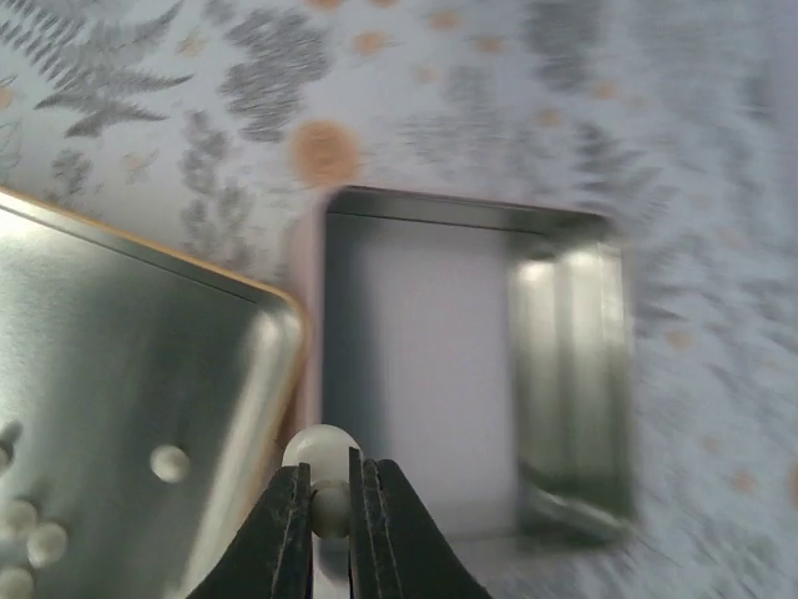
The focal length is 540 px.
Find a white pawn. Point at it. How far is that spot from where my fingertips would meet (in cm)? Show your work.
Where the fingertips would meet: pixel (339, 494), depth: about 9.5 cm
White pawn: pixel (49, 539), depth: about 23.9 cm
Ahead = object depth - fingertip depth = 23.9 - 9.5 = 14.4 cm
Right of the fingertips: about -12.8 cm
Down from the fingertips: about 7.2 cm
Total distance = sqrt(ahead^2 + right^2 + down^2) = sqrt(14.4^2 + (-12.8)^2 + 7.2^2) = 20.6 cm
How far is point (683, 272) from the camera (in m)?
0.38
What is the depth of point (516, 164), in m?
0.35
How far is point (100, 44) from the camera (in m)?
0.27
